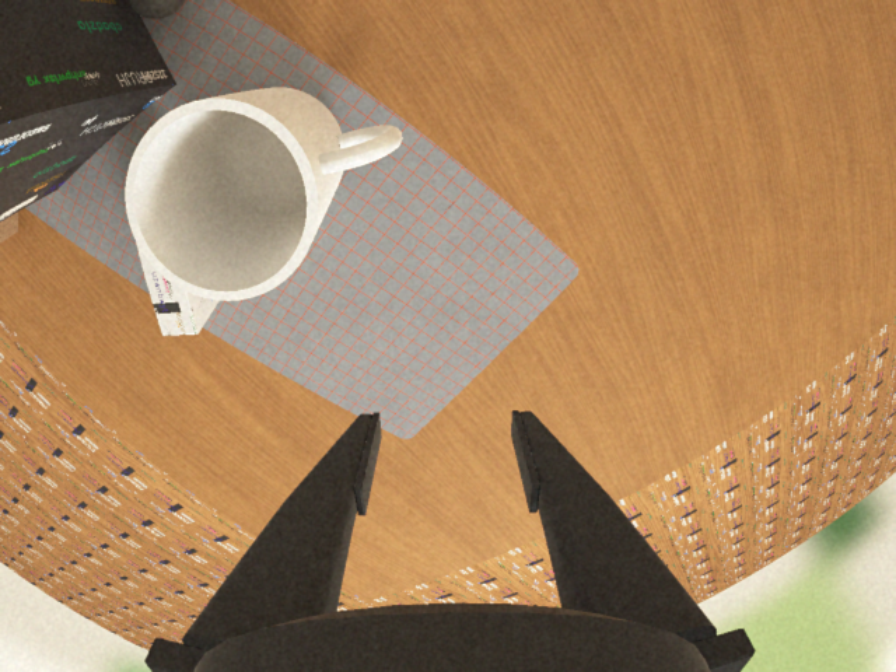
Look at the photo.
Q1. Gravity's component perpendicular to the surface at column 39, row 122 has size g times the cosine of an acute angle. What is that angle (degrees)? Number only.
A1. 90

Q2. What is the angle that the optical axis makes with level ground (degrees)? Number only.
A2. 57

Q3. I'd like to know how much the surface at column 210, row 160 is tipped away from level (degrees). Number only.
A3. 89

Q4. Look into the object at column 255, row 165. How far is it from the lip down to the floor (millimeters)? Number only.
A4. 114

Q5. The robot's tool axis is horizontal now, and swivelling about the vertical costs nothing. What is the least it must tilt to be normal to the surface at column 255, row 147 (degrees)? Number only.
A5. 90

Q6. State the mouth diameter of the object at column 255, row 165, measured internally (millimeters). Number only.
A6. 86

